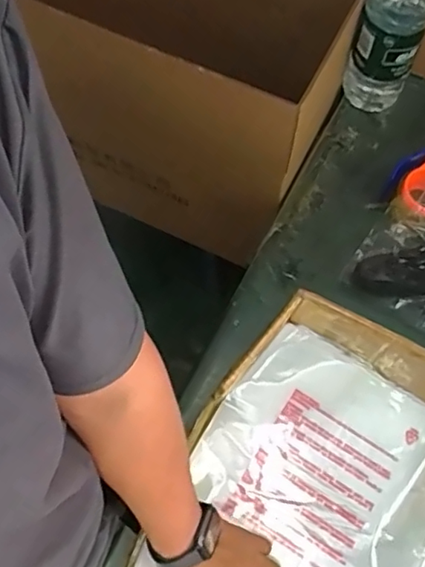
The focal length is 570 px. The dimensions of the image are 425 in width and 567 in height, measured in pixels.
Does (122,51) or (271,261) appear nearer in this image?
(122,51)

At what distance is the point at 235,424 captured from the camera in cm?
72.2

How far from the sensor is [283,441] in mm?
718

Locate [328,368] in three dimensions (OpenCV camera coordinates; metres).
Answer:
(0.146, 0.107, 0.721)

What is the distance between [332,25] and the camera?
87.0 cm

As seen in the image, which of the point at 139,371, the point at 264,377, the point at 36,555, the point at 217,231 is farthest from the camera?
the point at 217,231

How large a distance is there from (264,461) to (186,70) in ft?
1.679

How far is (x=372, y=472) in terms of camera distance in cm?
69.8

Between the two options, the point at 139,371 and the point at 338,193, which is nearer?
the point at 139,371

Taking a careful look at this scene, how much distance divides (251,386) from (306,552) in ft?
0.660

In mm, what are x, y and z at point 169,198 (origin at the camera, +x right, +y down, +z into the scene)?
(-78, -157, 1068)

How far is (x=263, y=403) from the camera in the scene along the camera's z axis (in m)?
0.727

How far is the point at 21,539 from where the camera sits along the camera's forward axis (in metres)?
0.308

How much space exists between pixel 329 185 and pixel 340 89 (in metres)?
0.201

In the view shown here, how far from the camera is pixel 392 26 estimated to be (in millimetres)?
791

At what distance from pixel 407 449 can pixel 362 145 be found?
0.491 meters

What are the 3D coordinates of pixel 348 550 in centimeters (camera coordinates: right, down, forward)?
(15.9, 31.2, 66.9)

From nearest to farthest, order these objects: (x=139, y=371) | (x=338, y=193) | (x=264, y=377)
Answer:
1. (x=139, y=371)
2. (x=264, y=377)
3. (x=338, y=193)

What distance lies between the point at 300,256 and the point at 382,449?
0.993ft

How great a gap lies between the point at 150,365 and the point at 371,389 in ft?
1.254

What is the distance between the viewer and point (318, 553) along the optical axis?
2.200 ft

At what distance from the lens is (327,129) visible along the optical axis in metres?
0.954

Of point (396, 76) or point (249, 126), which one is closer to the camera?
point (249, 126)
